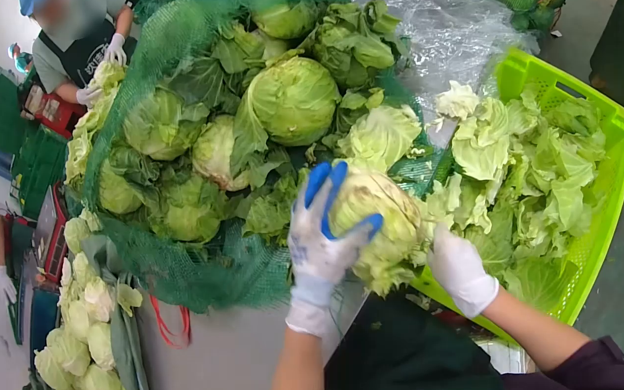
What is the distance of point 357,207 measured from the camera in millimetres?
365

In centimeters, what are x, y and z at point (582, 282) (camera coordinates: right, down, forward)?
(52.1, 19.4, 40.4)

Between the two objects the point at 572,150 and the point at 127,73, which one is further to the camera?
the point at 572,150

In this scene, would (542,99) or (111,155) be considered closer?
(111,155)

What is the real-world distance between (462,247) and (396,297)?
24.2cm

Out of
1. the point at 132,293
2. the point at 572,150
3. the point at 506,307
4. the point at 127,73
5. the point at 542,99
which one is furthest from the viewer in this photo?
the point at 132,293

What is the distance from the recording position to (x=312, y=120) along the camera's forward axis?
1.600 feet

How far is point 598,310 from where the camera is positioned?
83.8cm

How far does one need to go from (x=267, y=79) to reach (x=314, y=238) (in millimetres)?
269

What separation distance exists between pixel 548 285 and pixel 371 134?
0.54 metres

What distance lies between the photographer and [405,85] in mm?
545

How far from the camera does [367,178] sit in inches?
14.87

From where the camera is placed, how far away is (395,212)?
362 millimetres

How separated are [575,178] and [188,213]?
0.77 metres

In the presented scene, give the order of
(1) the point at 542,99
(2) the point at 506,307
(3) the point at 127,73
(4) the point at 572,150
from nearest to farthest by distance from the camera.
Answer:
(2) the point at 506,307 → (3) the point at 127,73 → (4) the point at 572,150 → (1) the point at 542,99

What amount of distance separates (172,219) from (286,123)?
0.28 meters

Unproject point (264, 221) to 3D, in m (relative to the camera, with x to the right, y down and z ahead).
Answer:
(-0.082, 0.046, 0.521)

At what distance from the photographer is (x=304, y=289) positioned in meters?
0.36

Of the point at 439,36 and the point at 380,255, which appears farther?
the point at 439,36

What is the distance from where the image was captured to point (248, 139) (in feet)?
1.69

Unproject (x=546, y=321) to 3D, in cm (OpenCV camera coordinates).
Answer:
(29.0, 17.6, 28.1)

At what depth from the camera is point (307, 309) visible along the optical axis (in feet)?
1.15

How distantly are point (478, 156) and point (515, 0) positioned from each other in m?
0.41
